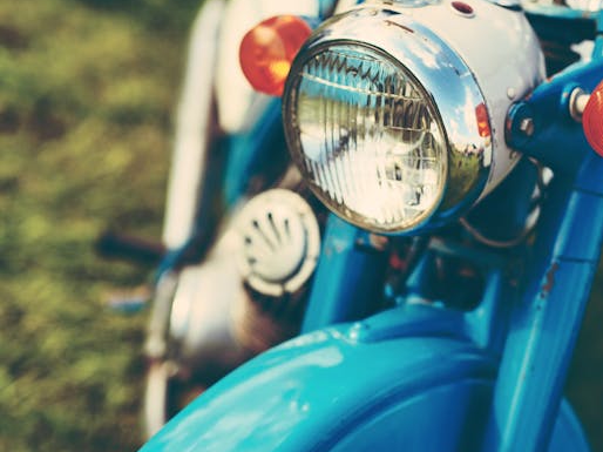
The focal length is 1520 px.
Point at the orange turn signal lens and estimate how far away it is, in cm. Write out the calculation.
Pixel: (272, 52)
Endpoints: (252, 86), (292, 17)
Size in pixels = √((292 − 252)² + (86 − 17)²) = 80 px
Real size ≈ 7.0 cm
Depth = focal length × real size ÷ size in pixels = 1520 × 7.0 ÷ 80 = 133.0 cm
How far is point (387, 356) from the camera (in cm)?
128.8
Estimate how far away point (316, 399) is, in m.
1.234
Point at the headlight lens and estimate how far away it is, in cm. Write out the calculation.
Pixel: (366, 137)
Endpoints: (317, 51), (418, 224)
Size in pixels = √((418 − 317)² + (224 − 51)²) = 200 px
Real size ≈ 15.9 cm
Depth = focal length × real size ÷ size in pixels = 1520 × 15.9 ÷ 200 = 120.8 cm
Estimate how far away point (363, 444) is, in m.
1.245
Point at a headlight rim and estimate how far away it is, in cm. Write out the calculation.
Pixel: (413, 80)
Endpoints: (314, 35), (415, 230)
Size in pixels = √((415 − 314)² + (230 − 35)²) = 220 px
Real size ≈ 17.1 cm
Depth = focal length × real size ÷ size in pixels = 1520 × 17.1 ÷ 220 = 118.1 cm
